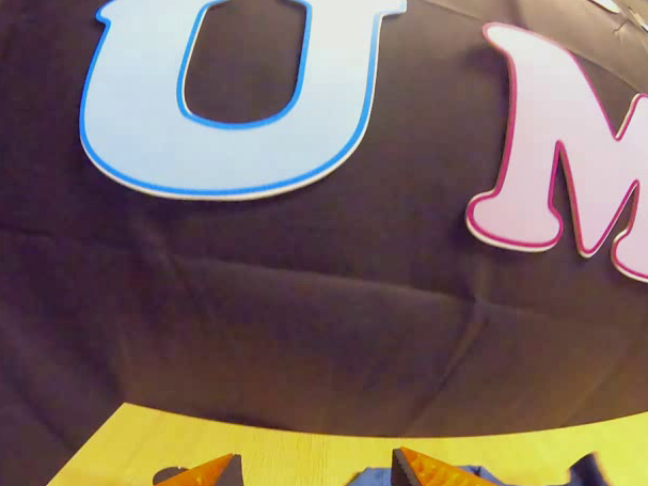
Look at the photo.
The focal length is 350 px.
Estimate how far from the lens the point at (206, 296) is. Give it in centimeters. Depth: 34.3 centimeters.
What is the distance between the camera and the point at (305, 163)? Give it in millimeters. That's 305 millimeters.
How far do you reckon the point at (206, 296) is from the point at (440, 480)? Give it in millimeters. It's about 307 millimeters.
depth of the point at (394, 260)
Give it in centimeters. I'd estimate 33.3 centimeters.
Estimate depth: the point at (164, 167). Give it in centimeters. I'd say 29.5 centimeters.
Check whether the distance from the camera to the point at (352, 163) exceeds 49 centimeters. no
